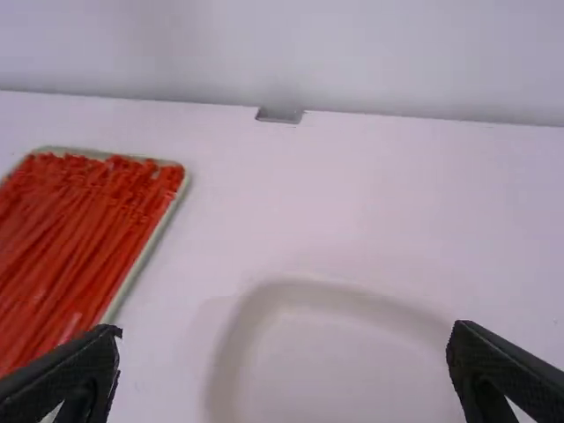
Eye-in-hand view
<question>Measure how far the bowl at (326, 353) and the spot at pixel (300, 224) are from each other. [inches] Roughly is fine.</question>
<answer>Roughly 5 in</answer>
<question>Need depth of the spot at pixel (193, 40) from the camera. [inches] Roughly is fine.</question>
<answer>Roughly 18 in</answer>
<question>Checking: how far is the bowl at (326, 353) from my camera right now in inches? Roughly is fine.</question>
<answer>Roughly 11 in</answer>
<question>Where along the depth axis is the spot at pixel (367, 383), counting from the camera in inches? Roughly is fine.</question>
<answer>Roughly 10 in</answer>
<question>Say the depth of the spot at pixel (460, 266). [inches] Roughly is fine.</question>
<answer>Roughly 12 in</answer>
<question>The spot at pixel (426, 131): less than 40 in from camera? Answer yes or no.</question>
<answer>Yes</answer>
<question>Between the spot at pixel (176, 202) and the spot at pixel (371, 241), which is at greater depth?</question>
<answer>The spot at pixel (176, 202)</answer>
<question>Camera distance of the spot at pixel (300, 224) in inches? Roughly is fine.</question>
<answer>Roughly 14 in</answer>
